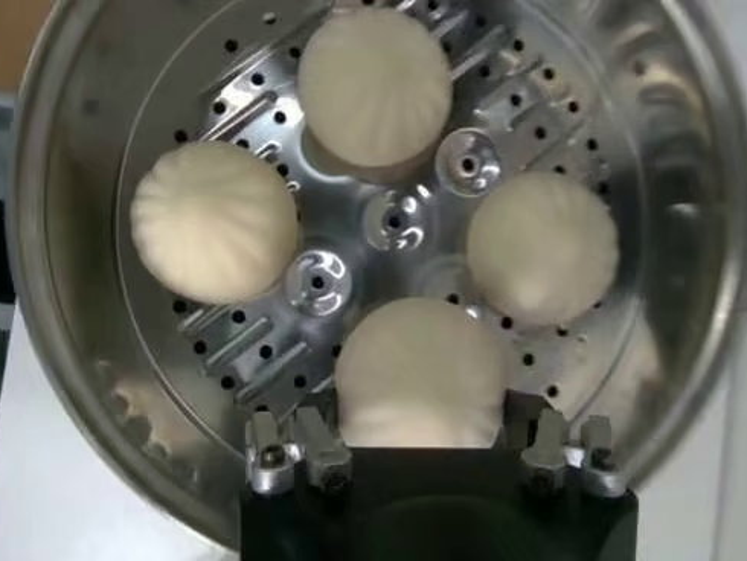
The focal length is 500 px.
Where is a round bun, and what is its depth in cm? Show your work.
Pixel: (214, 209)
Endpoints: (151, 171), (277, 276)
Apparent size = √((277 - 151)² + (276 - 171)²) = 164 px
Actual size ≈ 7.2 cm
Distance from the camera = focal length × actual size / apparent size = 500 × 7.2 / 164 = 22.0 cm
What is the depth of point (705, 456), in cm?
42.8
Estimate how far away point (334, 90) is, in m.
0.224
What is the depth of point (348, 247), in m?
0.264
